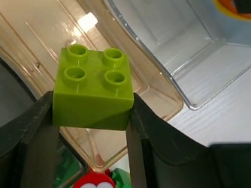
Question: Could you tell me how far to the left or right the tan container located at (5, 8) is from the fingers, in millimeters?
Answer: left: 76 mm

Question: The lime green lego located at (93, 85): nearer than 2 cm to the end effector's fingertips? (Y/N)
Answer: N

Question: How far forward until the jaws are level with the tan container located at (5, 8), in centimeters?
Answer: 10.9 cm

